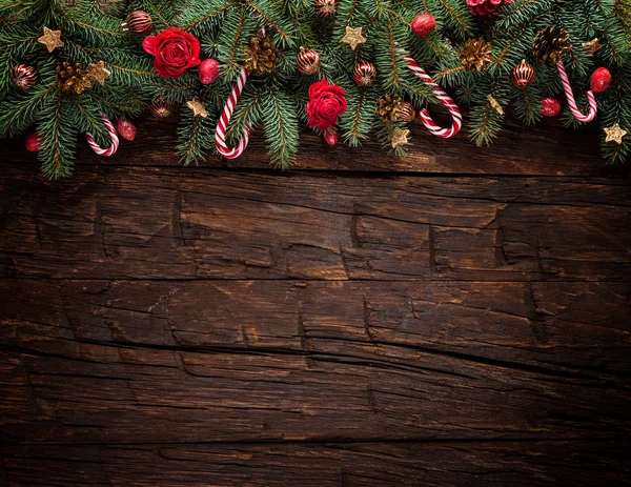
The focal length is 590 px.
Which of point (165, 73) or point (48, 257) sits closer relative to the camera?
point (165, 73)

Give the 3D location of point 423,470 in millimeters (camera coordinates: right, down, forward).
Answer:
(228, 481, 1258)

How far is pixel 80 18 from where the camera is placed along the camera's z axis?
1.00m

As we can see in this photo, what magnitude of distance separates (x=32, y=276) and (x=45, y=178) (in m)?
0.19

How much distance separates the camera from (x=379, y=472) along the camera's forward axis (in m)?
1.25

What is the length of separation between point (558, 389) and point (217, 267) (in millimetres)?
759

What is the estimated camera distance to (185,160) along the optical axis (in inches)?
45.2

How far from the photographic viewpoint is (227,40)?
1020mm

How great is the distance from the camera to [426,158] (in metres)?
1.19

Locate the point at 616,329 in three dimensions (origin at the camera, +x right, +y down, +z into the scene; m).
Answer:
(0.63, 0.18, 1.25)

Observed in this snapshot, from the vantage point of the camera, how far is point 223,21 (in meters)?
1.03

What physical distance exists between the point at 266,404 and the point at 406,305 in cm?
35

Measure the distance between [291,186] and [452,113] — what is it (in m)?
0.34

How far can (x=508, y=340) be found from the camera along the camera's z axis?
4.04 ft

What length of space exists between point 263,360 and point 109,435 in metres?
0.35

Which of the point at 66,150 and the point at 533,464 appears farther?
the point at 533,464

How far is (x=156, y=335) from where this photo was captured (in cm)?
118

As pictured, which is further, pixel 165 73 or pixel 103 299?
pixel 103 299

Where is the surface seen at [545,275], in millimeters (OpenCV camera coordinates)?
(477, 65, 1231)

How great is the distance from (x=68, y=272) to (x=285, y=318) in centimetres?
43

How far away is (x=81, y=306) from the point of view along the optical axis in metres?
1.17
